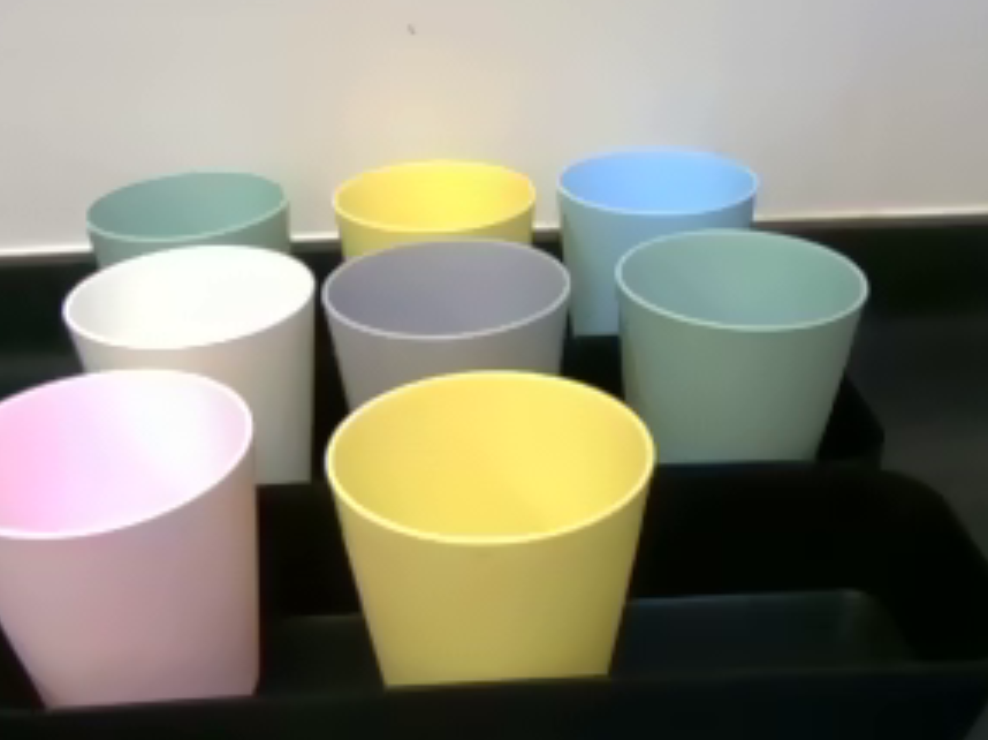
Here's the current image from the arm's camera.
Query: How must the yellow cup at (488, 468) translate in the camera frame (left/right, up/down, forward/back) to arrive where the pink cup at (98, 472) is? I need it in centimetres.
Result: Left 10.5 cm, then down 0.1 cm, then forward 0.7 cm.
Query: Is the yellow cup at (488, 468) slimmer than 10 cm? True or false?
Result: True.
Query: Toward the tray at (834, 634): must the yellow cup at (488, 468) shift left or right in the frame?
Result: Right.
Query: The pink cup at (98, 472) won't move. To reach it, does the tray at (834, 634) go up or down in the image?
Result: Up.
